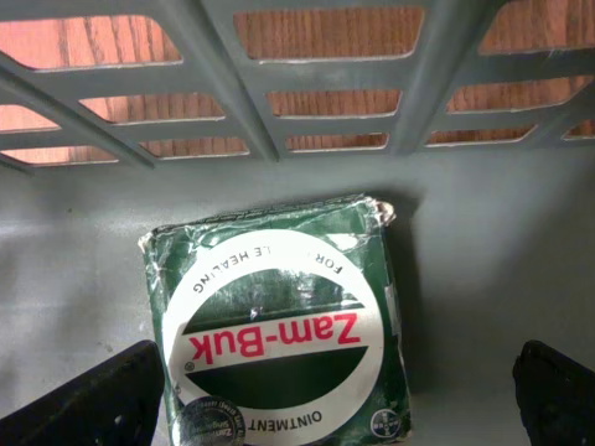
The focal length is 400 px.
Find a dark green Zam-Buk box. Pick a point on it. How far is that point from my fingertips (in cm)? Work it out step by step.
Where the fingertips would meet: at (331, 366), depth: about 9.5 cm
Dark green Zam-Buk box: at (278, 327), depth: about 10.2 cm
Ahead = object depth - fingertip depth = 10.2 - 9.5 = 0.7 cm
Right of the fingertips: about -1.3 cm
Down from the fingertips: about -0.7 cm
Total distance = sqrt(ahead^2 + right^2 + down^2) = sqrt(0.7^2 + (-1.3)^2 + (-0.7)^2) = 1.6 cm
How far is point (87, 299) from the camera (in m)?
0.12
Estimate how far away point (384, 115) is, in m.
0.09
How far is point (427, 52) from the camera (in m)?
0.06
